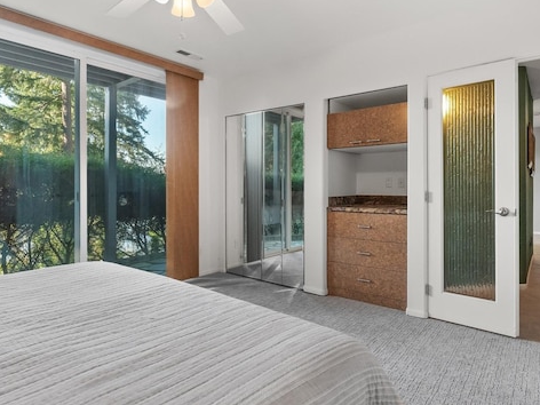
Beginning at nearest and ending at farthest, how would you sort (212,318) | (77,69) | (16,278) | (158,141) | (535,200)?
(212,318)
(16,278)
(77,69)
(158,141)
(535,200)

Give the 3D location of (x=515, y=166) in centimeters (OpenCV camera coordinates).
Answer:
(182, -27, 259)

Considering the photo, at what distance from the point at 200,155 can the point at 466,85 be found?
301 centimetres

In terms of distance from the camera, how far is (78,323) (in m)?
1.20

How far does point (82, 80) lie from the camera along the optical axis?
11.1 ft

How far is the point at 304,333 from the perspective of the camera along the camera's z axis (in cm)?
110

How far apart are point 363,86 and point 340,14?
2.52ft

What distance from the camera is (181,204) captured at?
4244 millimetres

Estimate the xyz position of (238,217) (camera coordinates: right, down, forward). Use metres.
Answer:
(-0.41, 0.20, 4.60)

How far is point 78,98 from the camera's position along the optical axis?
3356 mm

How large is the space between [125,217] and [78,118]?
3.62 feet

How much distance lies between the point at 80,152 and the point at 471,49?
141 inches

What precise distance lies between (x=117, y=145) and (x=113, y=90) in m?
0.58

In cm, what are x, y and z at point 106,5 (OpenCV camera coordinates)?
(-129, -157, 276)

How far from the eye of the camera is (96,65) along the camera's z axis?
11.5ft

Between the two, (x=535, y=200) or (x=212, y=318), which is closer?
(x=212, y=318)

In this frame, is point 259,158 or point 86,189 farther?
point 259,158

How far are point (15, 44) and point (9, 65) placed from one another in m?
0.20

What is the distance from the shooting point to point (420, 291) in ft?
10.1

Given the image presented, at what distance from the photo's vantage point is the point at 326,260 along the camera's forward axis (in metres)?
3.77

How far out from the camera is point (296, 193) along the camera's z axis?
13.3 feet

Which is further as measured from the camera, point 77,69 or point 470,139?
point 77,69

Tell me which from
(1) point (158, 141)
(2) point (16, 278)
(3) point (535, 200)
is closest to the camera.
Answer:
(2) point (16, 278)
